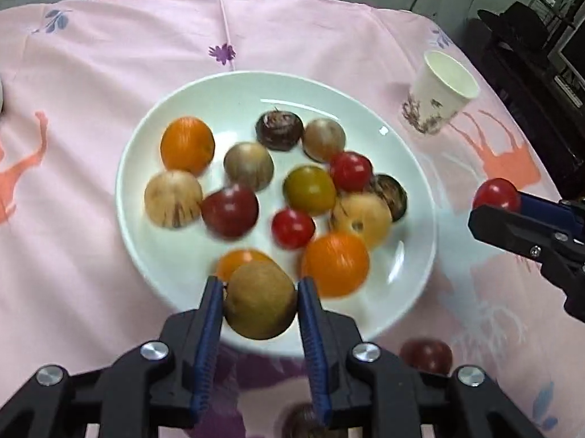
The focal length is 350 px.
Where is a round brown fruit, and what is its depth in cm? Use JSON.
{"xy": [259, 300], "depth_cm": 11.1}
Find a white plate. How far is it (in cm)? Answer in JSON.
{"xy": [418, 257], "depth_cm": 25.7}
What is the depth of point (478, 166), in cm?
35.6
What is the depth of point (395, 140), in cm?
31.6
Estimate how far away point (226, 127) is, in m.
0.311
